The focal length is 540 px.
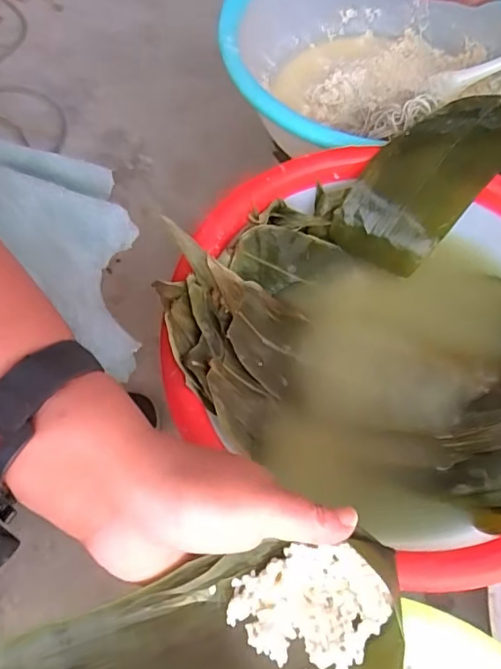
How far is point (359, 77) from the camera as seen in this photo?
0.651m

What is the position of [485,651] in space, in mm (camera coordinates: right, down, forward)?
(143, 192, 332)

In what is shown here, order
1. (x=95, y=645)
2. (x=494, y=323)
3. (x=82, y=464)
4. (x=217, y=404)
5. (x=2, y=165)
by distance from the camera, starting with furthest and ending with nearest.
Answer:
(x=494, y=323), (x=217, y=404), (x=2, y=165), (x=95, y=645), (x=82, y=464)

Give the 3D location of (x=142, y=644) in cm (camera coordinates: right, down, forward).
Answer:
(-5.4, 15.5, 28.1)

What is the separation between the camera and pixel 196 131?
102.0 centimetres

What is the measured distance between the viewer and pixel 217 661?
27.9 cm

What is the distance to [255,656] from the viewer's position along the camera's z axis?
0.280 m

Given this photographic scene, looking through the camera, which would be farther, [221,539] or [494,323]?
[494,323]

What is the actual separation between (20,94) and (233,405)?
1012 millimetres

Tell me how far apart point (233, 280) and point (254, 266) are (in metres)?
0.049

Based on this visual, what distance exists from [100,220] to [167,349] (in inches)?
4.07

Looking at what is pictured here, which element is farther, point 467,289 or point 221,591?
point 467,289

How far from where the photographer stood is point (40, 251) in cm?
34.7

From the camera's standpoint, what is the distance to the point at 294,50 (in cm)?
72.6

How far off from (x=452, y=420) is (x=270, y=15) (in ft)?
1.785

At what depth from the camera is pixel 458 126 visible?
50.4cm

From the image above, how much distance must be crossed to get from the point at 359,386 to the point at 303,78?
1.370 ft

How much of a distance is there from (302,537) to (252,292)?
9.41 inches

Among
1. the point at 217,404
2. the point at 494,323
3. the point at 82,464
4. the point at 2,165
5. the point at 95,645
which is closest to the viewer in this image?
the point at 82,464

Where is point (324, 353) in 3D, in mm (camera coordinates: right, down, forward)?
(65, 16, 479)

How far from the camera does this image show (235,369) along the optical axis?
1.482 ft

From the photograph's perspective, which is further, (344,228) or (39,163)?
(344,228)

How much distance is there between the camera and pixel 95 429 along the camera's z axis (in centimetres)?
24.7
